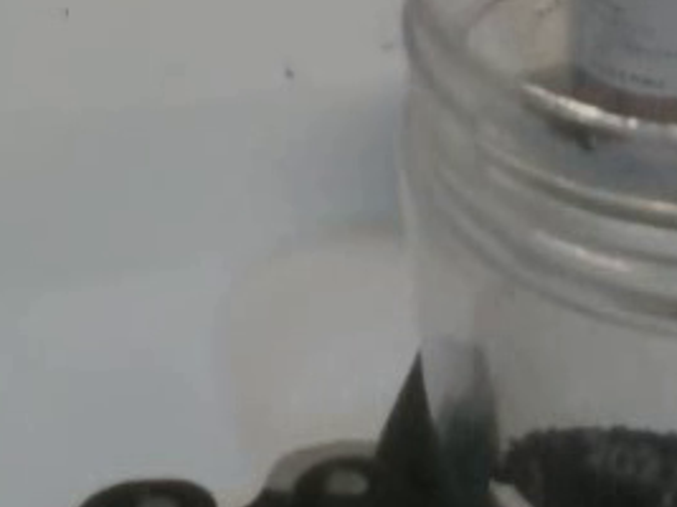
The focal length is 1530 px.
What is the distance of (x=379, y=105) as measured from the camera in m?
0.401

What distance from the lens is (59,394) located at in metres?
0.338

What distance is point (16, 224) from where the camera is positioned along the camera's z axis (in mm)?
379

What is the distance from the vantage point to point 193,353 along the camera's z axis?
0.343 m

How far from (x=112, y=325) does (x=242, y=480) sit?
5.6 centimetres

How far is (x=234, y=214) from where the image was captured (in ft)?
1.232

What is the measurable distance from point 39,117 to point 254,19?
0.224 ft

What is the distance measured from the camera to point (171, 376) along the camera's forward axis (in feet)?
1.112

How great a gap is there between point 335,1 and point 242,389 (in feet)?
0.477

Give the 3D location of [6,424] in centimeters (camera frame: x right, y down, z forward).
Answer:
(-7.0, 3.6, 33.4)

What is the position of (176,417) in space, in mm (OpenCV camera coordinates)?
(-34, 34, 330)

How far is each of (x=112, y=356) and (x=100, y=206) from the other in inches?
2.00

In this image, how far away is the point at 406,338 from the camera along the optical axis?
34.1 cm

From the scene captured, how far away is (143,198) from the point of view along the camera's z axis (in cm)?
38.2

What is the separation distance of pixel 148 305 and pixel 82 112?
0.077 metres

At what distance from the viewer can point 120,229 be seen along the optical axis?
37.4cm

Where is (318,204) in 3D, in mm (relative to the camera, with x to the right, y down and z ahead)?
(-5, -12, 375)
